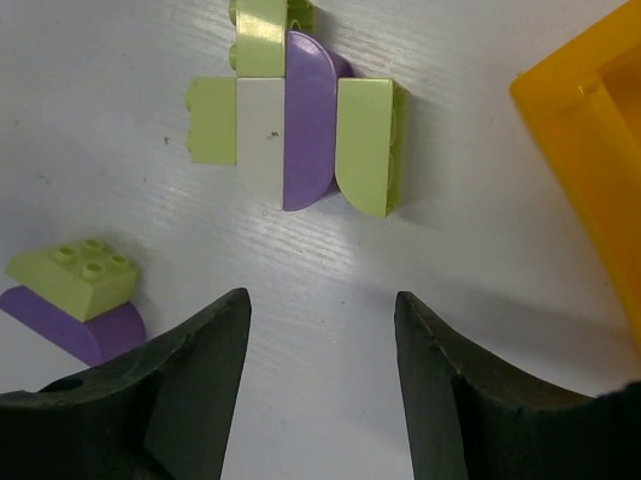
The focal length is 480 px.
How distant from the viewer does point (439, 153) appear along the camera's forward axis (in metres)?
0.182

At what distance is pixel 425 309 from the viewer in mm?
122

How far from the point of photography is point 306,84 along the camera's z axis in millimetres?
162

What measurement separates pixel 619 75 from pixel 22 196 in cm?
27.6

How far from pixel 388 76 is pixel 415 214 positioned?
2.17 inches

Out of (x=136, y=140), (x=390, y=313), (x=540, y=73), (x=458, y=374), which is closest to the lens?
(x=458, y=374)

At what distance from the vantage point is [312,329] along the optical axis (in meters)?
0.214

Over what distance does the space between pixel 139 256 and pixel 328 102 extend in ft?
0.426

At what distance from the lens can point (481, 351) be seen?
0.094 meters

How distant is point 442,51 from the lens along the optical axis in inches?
6.88

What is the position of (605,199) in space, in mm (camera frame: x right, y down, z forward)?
(84, -12, 136)

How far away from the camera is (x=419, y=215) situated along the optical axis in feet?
0.622

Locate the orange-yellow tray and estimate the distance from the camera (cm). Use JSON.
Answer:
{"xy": [617, 161], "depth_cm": 12.8}

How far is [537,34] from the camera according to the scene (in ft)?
0.539

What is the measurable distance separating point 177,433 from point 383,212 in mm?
101

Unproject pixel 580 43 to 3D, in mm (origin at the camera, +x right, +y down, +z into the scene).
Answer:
(67, -51, 120)

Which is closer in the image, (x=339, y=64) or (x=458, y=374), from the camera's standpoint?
(x=458, y=374)

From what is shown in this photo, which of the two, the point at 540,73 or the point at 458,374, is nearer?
the point at 458,374
